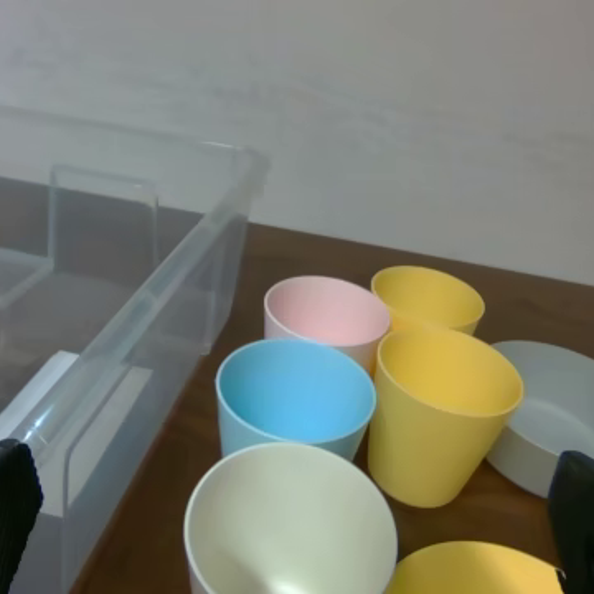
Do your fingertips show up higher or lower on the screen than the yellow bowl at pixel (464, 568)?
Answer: higher
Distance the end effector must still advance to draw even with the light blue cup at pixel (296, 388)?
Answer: 176 millimetres
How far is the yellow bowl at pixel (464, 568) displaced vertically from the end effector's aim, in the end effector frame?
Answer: 133 millimetres down
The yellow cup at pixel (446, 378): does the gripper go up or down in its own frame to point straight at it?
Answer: down
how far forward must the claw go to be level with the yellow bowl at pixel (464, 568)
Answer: 90 millimetres
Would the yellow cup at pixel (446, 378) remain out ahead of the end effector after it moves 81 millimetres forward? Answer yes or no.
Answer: yes
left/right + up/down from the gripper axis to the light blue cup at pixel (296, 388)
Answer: 5 millimetres to the right and 99 millimetres down
